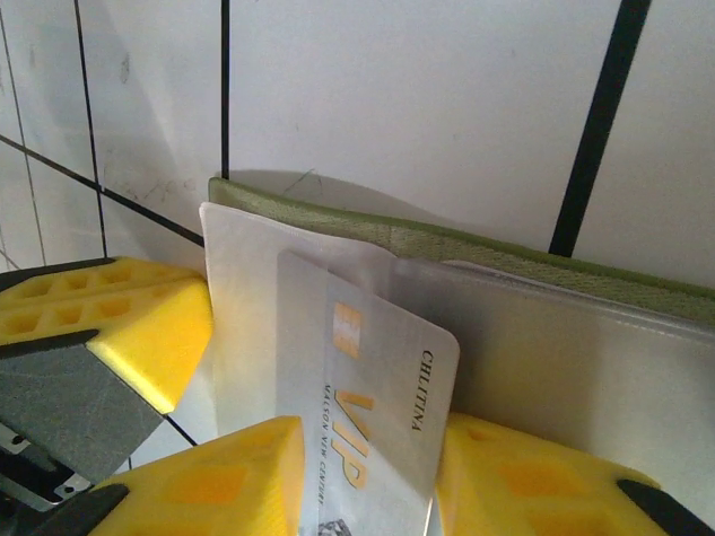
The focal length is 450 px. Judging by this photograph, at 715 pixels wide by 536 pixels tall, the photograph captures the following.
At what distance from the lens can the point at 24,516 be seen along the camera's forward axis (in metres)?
0.14

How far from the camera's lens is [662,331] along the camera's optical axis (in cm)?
6.4

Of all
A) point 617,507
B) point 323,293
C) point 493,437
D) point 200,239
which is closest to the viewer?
point 617,507

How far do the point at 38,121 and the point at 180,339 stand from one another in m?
0.18

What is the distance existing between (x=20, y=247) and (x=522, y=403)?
363 millimetres

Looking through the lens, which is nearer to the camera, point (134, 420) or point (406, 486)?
point (406, 486)

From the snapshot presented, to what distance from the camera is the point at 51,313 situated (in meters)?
0.13

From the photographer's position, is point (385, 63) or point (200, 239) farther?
point (200, 239)

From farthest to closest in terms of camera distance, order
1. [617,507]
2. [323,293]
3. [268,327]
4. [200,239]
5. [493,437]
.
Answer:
[200,239], [268,327], [323,293], [493,437], [617,507]

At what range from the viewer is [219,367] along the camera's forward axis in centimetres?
15.3

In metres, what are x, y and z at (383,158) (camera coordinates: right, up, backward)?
(0.006, 0.024, -0.097)

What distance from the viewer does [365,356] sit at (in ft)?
0.31

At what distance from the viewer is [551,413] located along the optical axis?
0.08m

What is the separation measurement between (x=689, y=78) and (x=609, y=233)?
0.93 inches

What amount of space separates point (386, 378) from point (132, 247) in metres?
0.15

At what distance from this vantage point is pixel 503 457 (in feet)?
0.23

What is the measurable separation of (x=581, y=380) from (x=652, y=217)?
0.03 metres

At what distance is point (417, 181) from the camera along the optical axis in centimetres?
9.3

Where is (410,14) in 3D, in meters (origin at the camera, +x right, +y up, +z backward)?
(0.010, 0.049, -0.086)

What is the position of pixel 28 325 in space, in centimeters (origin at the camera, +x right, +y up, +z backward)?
(-9.4, -1.6, -12.6)

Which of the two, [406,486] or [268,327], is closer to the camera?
[406,486]

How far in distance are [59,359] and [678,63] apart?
14.2 centimetres

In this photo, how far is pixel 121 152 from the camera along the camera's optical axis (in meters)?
0.18
